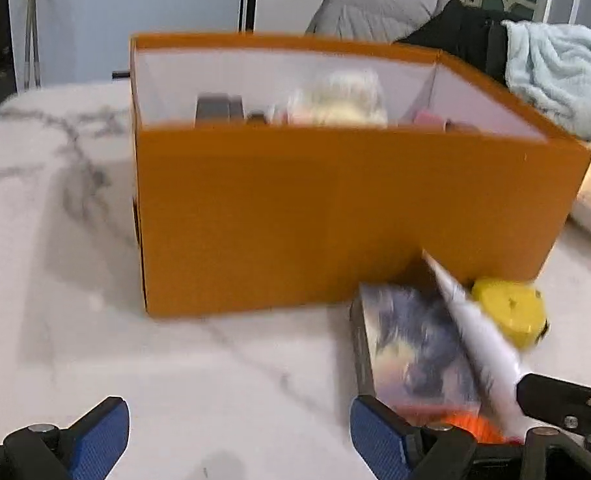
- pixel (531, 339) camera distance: 258 millimeters
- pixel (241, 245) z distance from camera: 229 millimeters
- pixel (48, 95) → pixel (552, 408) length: 566 millimeters
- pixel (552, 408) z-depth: 165 millimeters
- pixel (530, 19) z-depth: 1296 millimeters
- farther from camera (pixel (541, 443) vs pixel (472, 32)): pixel (472, 32)
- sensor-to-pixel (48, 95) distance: 502 millimeters
